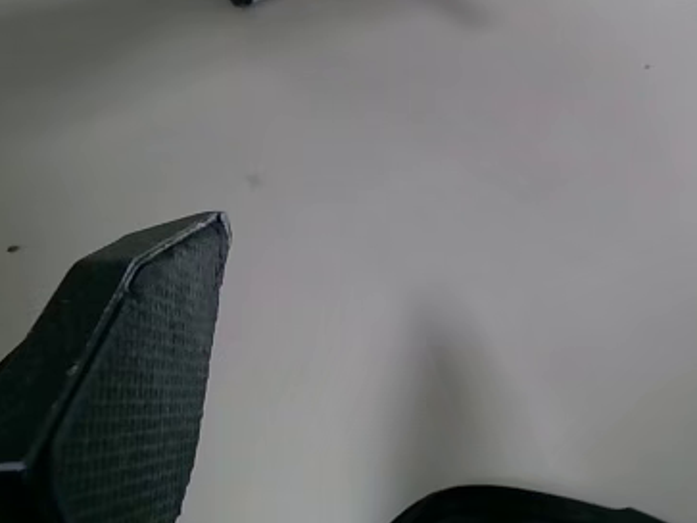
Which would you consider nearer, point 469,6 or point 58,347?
point 58,347

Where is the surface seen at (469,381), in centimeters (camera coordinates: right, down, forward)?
(2.6, 2.6, 16.7)

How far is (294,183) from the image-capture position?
203 millimetres

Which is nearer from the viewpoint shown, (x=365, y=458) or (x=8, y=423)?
(x=8, y=423)

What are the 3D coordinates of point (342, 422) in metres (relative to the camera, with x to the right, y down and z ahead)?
(-0.001, 0.033, 0.162)

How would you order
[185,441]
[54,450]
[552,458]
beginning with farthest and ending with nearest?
[552,458]
[185,441]
[54,450]

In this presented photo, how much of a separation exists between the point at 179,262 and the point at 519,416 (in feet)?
0.323

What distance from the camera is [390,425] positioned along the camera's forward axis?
6.34 inches

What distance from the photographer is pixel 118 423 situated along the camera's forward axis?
0.070 m

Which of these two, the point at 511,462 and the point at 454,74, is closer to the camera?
the point at 511,462

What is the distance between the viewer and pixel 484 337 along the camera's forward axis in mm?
173

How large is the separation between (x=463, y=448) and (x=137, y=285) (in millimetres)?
100

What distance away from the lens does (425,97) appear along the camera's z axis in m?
0.224

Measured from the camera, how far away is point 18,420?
0.062 m

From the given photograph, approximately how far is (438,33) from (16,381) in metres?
0.206

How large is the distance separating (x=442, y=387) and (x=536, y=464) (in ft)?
0.082

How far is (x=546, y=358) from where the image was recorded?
16.9cm

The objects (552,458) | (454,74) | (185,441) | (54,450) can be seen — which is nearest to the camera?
(54,450)

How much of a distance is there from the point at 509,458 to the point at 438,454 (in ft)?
0.047

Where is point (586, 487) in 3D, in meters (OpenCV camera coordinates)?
(0.047, 0.044, 0.150)

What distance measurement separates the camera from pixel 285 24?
248 mm

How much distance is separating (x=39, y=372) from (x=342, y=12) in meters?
0.210

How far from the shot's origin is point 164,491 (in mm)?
80
